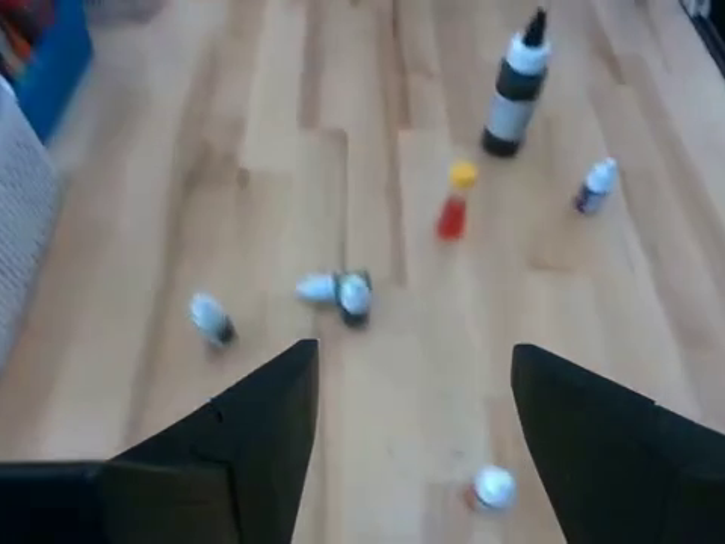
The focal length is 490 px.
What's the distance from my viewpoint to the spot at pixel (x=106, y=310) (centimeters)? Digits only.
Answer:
33.2
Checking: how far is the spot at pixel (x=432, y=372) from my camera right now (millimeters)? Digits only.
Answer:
309
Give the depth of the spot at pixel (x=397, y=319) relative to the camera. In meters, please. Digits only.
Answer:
0.328
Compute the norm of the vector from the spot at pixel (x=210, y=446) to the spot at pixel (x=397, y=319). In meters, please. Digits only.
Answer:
0.270
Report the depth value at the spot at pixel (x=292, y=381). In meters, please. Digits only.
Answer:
0.084
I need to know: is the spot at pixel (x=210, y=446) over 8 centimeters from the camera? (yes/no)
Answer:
no
